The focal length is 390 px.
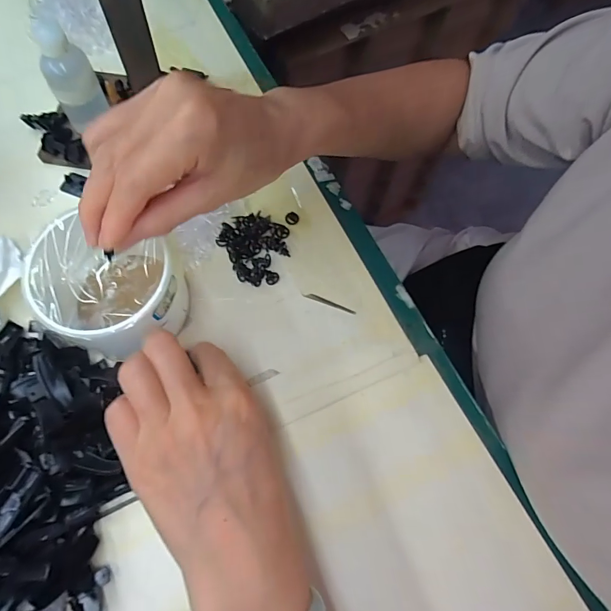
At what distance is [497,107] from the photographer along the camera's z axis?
0.299m

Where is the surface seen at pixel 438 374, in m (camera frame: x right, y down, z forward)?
(0.090, 0.047, 0.298)

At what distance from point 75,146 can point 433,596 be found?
399mm

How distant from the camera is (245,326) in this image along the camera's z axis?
28.5cm

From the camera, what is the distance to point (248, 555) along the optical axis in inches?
6.92

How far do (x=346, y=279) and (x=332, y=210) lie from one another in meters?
0.062

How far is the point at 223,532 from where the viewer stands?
0.175 metres

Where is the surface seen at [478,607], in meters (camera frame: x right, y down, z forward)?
(0.097, 0.175, 0.259)

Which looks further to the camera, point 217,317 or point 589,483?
point 217,317

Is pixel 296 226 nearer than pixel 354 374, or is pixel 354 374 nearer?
pixel 354 374

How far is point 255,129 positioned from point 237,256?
0.415 ft

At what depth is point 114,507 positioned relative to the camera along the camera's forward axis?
23.9 centimetres

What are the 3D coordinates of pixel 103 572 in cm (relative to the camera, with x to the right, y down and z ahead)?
(-12.1, 15.7, 22.7)

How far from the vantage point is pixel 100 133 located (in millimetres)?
171

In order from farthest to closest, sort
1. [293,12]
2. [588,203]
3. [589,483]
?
[293,12]
[588,203]
[589,483]

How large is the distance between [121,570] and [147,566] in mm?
15

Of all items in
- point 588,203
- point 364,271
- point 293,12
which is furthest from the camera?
point 293,12

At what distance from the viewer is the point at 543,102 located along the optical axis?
26.9 cm

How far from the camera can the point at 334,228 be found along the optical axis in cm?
32.2

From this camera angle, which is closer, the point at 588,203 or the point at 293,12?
the point at 588,203

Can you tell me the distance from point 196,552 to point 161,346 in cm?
9.3

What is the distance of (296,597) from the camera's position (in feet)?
0.577

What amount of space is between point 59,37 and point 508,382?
378mm
